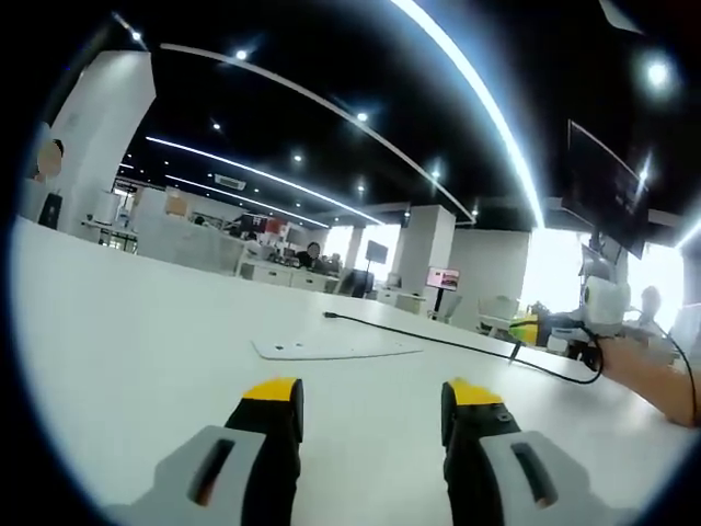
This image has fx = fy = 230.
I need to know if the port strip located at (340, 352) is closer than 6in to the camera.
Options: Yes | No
No
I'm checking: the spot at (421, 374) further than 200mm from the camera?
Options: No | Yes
Yes
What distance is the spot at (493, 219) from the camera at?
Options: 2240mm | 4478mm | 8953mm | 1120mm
4478mm
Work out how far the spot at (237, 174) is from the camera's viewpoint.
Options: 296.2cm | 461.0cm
461.0cm
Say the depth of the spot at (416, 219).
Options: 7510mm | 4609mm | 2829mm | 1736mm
4609mm
